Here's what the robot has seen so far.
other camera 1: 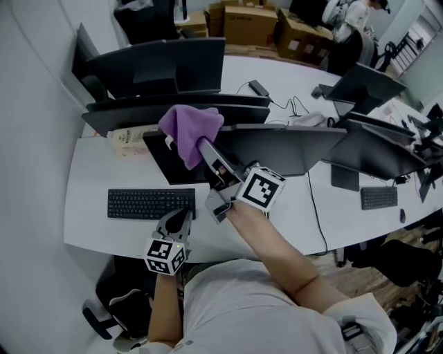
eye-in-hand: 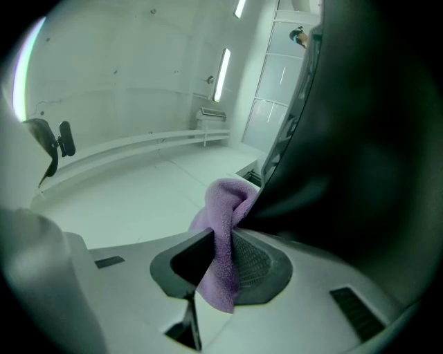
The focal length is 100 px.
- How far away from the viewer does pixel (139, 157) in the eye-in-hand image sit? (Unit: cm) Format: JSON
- {"value_cm": 171}
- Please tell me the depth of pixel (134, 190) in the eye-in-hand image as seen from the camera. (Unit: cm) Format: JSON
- {"value_cm": 108}
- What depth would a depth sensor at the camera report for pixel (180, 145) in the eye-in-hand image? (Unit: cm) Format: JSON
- {"value_cm": 250}
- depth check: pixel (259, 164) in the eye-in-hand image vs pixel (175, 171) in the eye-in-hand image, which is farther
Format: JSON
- {"value": "pixel (259, 164) in the eye-in-hand image"}
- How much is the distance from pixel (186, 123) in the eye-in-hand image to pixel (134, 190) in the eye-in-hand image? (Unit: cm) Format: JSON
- {"value_cm": 215}
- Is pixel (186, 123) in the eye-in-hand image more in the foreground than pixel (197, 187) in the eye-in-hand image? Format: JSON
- {"value": false}
